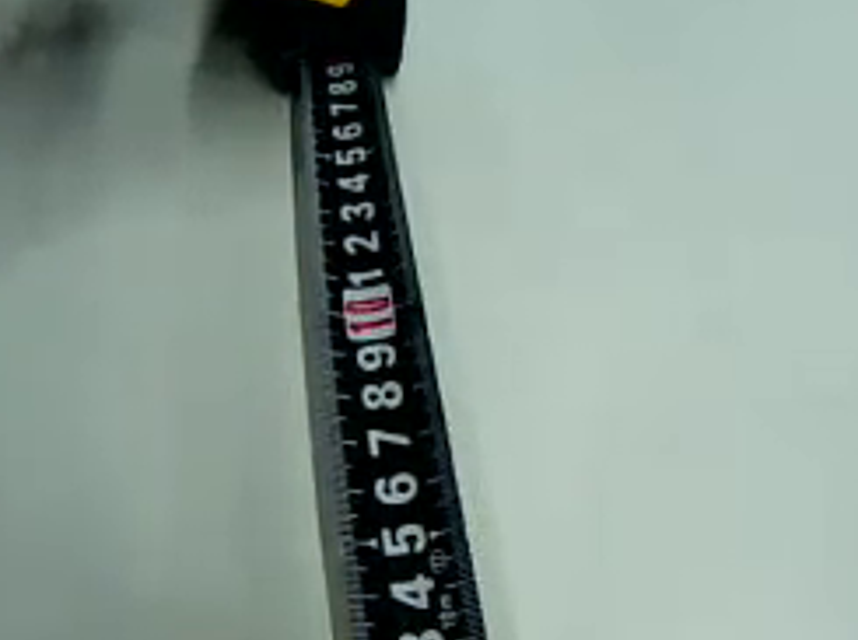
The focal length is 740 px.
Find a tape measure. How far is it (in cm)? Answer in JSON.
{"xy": [404, 582], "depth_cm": 12.7}
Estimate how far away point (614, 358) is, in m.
0.164
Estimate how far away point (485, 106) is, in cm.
20.2
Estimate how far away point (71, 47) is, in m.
0.230
